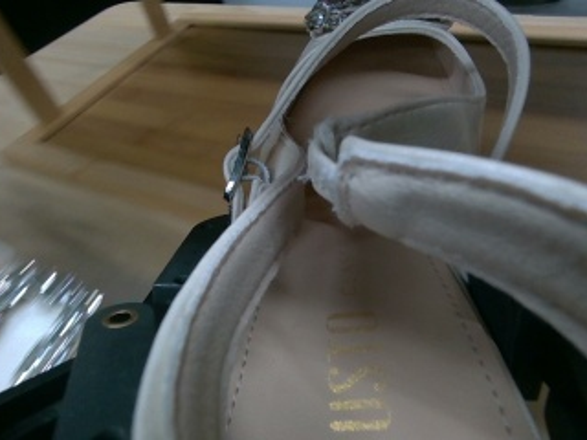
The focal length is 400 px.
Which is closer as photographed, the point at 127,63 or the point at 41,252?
the point at 41,252

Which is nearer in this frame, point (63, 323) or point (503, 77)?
point (63, 323)

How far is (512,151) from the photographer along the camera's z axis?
21.0cm

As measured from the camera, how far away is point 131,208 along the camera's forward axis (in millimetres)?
234

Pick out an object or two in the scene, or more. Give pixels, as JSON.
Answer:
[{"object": "held shoe", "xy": [391, 303]}]

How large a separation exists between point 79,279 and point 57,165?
99 mm

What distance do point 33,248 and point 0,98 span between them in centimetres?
22.5

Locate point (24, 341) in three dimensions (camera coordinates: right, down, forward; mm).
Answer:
(-90, 41, 135)

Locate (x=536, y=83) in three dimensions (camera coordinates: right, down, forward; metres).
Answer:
(0.152, -0.086, 0.245)

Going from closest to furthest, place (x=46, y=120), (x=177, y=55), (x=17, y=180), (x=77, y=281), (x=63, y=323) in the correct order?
(x=63, y=323) → (x=77, y=281) → (x=17, y=180) → (x=46, y=120) → (x=177, y=55)

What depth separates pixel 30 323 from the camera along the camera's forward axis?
0.452 feet

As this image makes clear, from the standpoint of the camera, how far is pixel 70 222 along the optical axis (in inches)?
9.24

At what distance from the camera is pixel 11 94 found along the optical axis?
36.8cm

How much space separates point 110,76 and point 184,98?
8.9 centimetres

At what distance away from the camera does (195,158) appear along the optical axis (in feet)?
0.818

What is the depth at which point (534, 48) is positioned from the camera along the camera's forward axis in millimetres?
271

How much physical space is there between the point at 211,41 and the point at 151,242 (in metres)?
0.229

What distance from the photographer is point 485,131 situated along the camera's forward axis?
22.2cm
